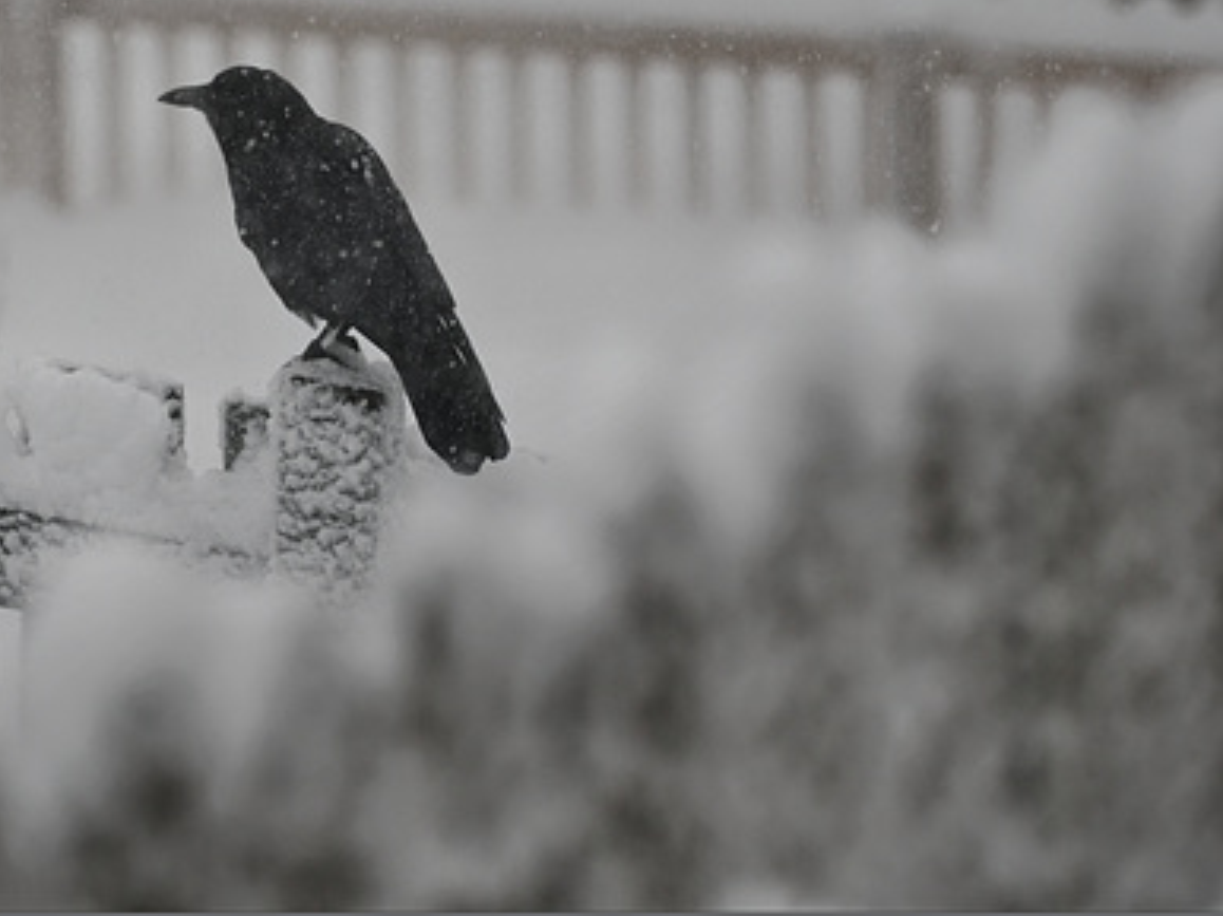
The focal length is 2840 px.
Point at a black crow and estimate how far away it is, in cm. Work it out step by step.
Location: (346, 251)
Opposite edges: (220, 74), (499, 458)
Apparent span = sqrt((499 - 220)^2 + (458 - 74)^2) = 475 px
True span ≈ 39.0 cm
Distance from the camera = focal length * true span / apparent span = 2840 * 39.0 / 475 = 233.2 cm
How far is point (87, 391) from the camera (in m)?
2.34
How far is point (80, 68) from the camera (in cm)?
284.3
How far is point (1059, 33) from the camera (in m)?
2.65
